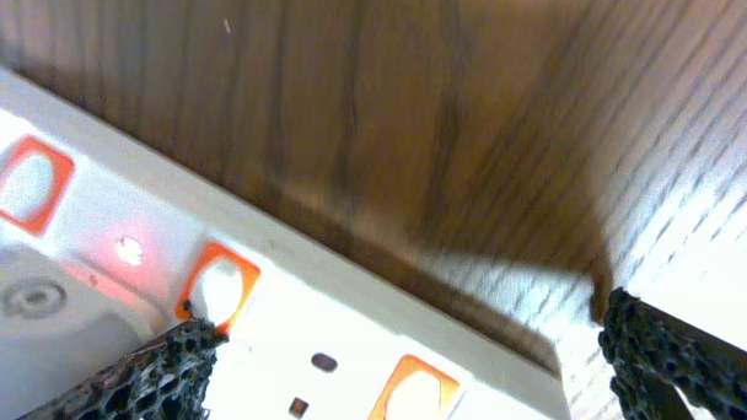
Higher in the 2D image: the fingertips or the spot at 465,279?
The spot at 465,279.
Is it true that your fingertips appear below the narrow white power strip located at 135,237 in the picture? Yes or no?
Yes.
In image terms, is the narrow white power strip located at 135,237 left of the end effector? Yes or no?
Yes.
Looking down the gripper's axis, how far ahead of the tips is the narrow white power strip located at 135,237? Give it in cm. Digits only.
1.1
